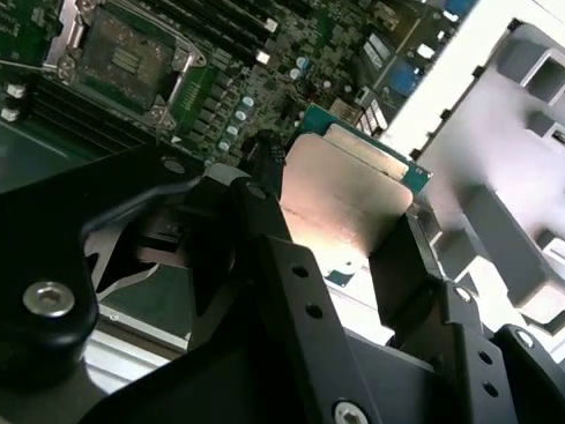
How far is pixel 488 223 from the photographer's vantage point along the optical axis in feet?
1.182

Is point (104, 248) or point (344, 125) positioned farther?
point (344, 125)

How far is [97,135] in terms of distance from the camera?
373mm

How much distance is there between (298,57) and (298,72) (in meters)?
0.011

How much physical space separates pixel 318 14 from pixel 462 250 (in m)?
0.232

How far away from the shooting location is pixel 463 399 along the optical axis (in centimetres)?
8.0

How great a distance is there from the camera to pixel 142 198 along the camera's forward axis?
0.313 feet

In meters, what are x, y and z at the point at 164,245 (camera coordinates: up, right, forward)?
(-0.008, -0.028, 0.109)

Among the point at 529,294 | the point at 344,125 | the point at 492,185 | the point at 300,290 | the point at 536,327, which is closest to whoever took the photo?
the point at 300,290

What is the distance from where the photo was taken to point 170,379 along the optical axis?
65mm

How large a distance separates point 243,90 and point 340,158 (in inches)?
8.87

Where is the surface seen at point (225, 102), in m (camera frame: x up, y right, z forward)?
(0.084, -0.043, 0.355)

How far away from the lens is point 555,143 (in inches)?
14.43

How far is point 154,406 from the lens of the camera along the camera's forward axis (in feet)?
0.197

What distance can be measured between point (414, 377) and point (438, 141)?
0.318m

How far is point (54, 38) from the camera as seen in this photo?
329mm

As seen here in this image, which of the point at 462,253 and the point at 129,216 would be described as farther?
the point at 462,253

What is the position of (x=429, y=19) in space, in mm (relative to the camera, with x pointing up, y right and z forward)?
(93, 71, 219)

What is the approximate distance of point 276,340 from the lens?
7.5cm

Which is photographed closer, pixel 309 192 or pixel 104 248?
pixel 104 248

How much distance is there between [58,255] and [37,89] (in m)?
0.337

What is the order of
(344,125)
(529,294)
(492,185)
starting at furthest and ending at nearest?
(492,185) > (529,294) > (344,125)

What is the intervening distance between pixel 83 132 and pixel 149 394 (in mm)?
352
